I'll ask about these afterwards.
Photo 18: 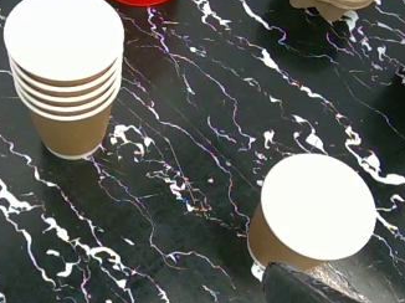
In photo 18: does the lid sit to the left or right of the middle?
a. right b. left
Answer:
b
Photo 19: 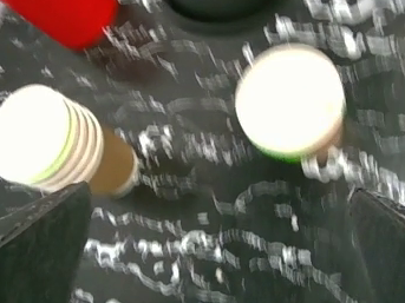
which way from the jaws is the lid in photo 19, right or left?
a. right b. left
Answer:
b
